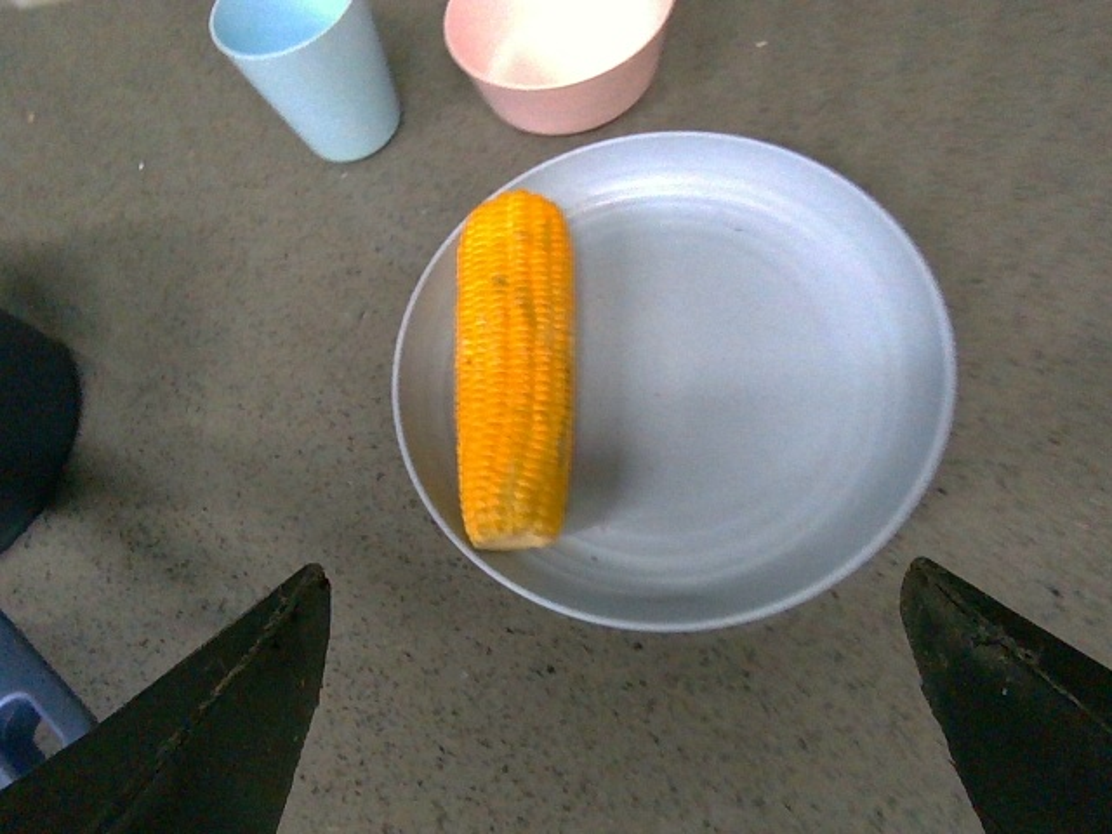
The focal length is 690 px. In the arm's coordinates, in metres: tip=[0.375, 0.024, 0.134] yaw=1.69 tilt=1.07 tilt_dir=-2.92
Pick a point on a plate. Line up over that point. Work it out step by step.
Plate: at (767, 339)
Going straight down, the gripper lands at: (663, 731)
Error right in the picture ≈ 0.056 m
Error up in the picture ≈ 0.153 m
Picture right, in the arm's axes = (cos(yaw), sin(yaw)) = (cos(1.69), sin(1.69)) = (-0.119, 0.993)
Picture up, in the arm's axes = (-sin(yaw), cos(yaw)) = (-0.993, -0.119)
Move = error right × picture right + error up × picture up = 0.056 × (-0.119, 0.993) + 0.153 × (-0.993, -0.119) = (-0.159, 0.037) m
New position = tip + move = (0.375, 0.024) + (-0.159, 0.037) = (0.216, 0.061) m
Length of the move = √((-0.159)² + 0.037²) = 0.163 m
Lined up before moving (within 0.02 m)? 0.163 ≥ 0.02, so no
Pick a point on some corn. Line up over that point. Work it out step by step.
Corn: at (515, 304)
Going straight down, the gripper lands at: (663, 731)
Error right in the picture ≈ -0.046 m
Error up in the picture ≈ 0.149 m
Picture right, in the arm's axes = (cos(yaw), sin(yaw)) = (cos(1.69), sin(1.69)) = (-0.119, 0.993)
Picture up, in the arm's axes = (-sin(yaw), cos(yaw)) = (-0.993, -0.119)
Move = error right × picture right + error up × picture up = -0.046 × (-0.119, 0.993) + 0.149 × (-0.993, -0.119) = (-0.142, -0.063) m
New position = tip + move = (0.375, 0.024) + (-0.142, -0.063) = (0.233, -0.039) m
Length of the move = √((-0.142)² + (-0.063)²) = 0.155 m
Lined up before moving (within 0.02 m)? 0.155 ≥ 0.02, so no
